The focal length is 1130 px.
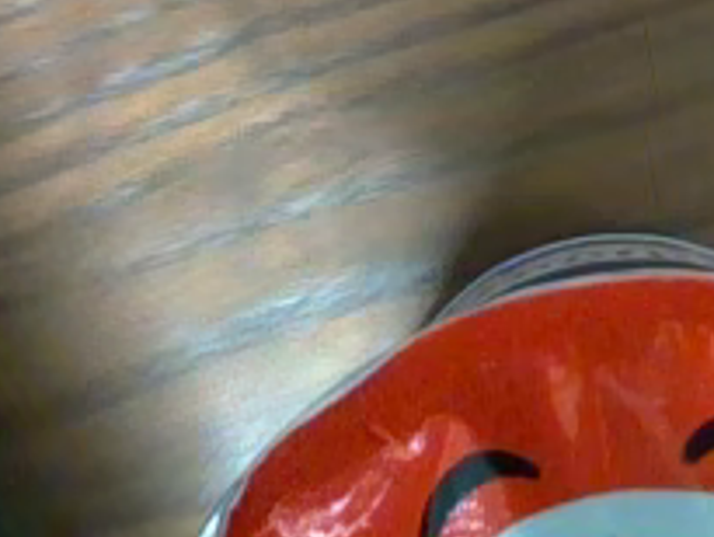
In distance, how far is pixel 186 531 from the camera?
0.177 meters

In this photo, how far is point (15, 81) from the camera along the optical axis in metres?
0.173

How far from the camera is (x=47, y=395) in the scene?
0.587ft

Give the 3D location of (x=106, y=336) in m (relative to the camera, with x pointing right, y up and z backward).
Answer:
(-0.035, -0.010, -0.176)

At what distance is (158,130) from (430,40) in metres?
0.040

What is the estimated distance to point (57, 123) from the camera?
172 millimetres

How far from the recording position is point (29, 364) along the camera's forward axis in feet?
0.586

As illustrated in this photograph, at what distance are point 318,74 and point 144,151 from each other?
1.05 inches

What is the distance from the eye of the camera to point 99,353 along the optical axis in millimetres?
176

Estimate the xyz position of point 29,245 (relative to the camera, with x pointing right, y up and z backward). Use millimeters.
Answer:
(-44, 3, -176)

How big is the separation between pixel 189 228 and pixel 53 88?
1.00 inches

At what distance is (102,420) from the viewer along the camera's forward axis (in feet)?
0.583

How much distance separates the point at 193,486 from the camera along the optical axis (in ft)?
0.578

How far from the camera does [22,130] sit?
174mm

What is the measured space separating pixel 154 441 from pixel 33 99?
50mm

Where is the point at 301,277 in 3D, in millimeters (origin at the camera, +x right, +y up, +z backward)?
(-7, -2, -169)

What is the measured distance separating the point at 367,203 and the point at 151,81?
3.3cm
